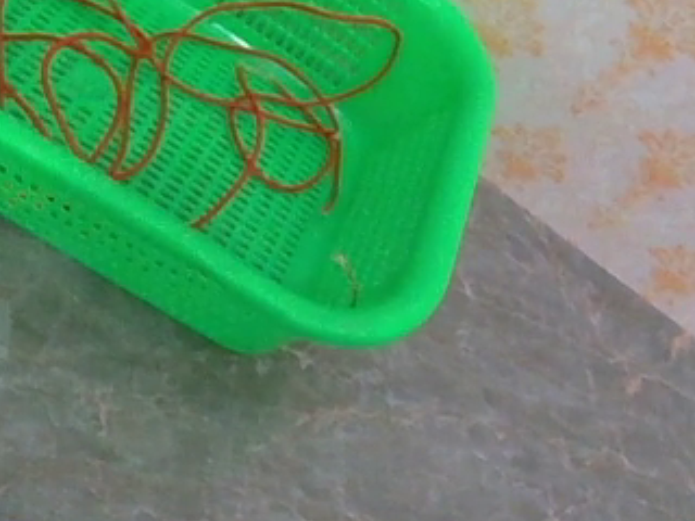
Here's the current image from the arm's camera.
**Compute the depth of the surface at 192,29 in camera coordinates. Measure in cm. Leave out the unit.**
51.1

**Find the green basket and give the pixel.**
400,311

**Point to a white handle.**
White handle not found

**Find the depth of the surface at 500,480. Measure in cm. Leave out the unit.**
46.8

